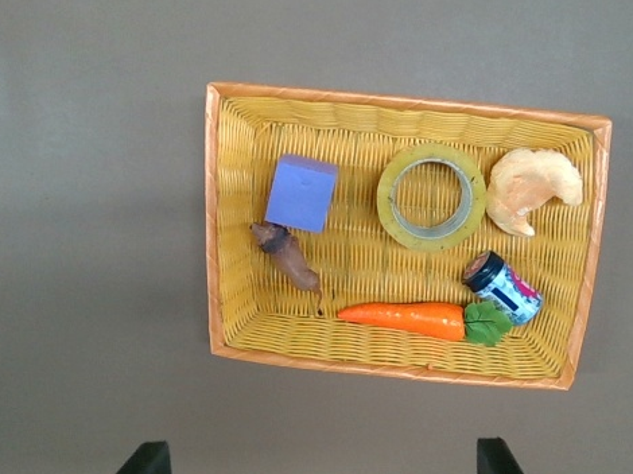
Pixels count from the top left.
Prompt: I need the actual distance from the spot at pixel (x=509, y=84) to the spot at pixel (x=251, y=166), not the on-screen one. [cm] No need to be exact.
Response: A string stretched from the spot at pixel (x=509, y=84) to the spot at pixel (x=251, y=166) would measure 27 cm.

Prompt: distance from camera to the spot at pixel (x=400, y=109)? [cm] No need to be exact.
Response: Seen from the camera, the spot at pixel (x=400, y=109) lies at a depth of 47 cm.

Prompt: Check which of the spot at pixel (x=435, y=263) and the spot at pixel (x=200, y=453) is farther from the camera.
Response: Comparing the spot at pixel (x=435, y=263) with the spot at pixel (x=200, y=453), the object at greater depth is the spot at pixel (x=200, y=453).

Prompt: how far the spot at pixel (x=78, y=229) from the spot at pixel (x=400, y=109)
[cm] No need to be exact.
Response: The distance of the spot at pixel (x=78, y=229) from the spot at pixel (x=400, y=109) is about 37 cm.

